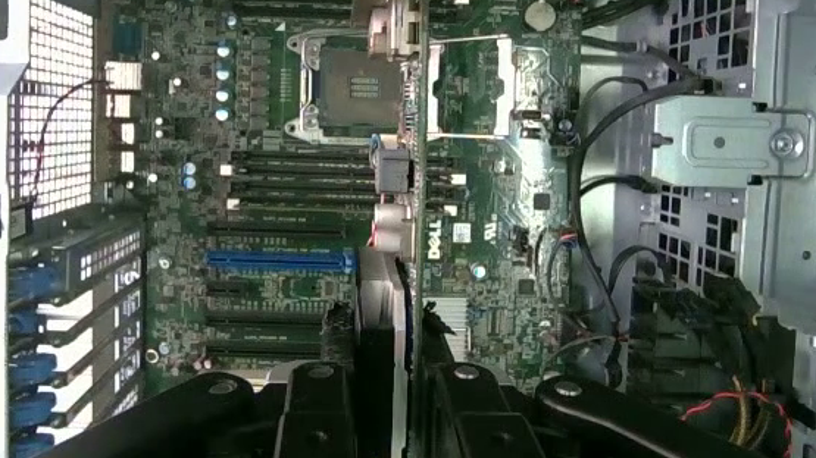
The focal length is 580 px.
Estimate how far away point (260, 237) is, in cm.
38.1
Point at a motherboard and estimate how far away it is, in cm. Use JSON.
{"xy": [263, 104], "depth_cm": 37.9}
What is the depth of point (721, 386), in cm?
31.4
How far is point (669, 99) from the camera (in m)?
0.305
